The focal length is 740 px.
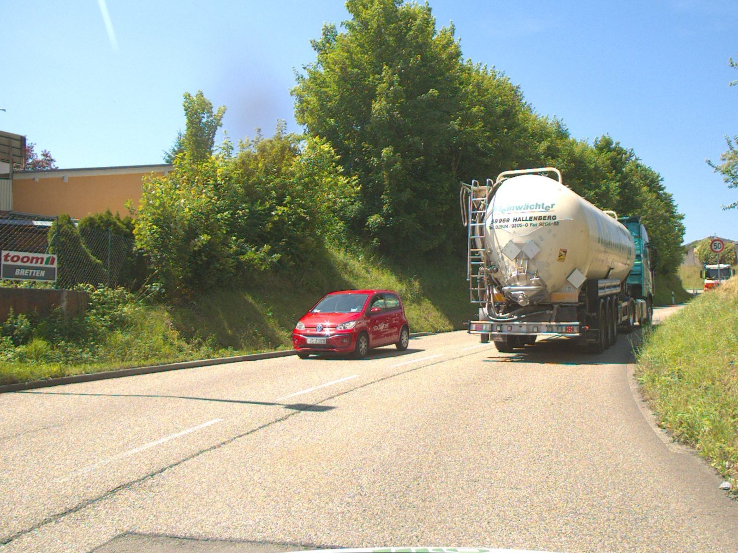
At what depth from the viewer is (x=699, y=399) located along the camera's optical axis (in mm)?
8152

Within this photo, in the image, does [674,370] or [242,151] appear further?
[242,151]

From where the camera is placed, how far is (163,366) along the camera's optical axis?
46.7 ft

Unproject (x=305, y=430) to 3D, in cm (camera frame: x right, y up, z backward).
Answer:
(-73, -169, -857)

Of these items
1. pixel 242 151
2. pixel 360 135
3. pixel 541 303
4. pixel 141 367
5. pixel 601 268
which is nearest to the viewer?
pixel 141 367

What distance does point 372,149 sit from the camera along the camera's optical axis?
30.7 metres

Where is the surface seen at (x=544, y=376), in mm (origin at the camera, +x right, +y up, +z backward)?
(3086, -1679, -12972)

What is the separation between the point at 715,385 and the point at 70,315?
11.3 meters

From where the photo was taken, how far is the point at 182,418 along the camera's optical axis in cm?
935

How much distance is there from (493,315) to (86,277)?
8.67 meters

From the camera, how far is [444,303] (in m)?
31.4

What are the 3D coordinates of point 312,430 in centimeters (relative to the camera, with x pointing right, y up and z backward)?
(-64, -165, -841)

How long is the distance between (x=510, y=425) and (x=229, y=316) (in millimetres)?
11660

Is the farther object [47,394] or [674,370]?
[47,394]

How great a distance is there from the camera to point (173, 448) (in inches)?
299

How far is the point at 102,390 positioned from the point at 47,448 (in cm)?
438

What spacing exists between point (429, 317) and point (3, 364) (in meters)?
18.6

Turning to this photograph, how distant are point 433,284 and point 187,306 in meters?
15.5

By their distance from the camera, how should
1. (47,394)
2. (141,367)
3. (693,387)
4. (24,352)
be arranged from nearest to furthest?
1. (693,387)
2. (47,394)
3. (24,352)
4. (141,367)

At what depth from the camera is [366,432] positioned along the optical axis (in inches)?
330

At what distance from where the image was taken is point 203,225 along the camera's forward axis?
19416mm

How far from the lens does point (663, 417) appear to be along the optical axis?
8.32 meters

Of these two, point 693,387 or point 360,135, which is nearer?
point 693,387
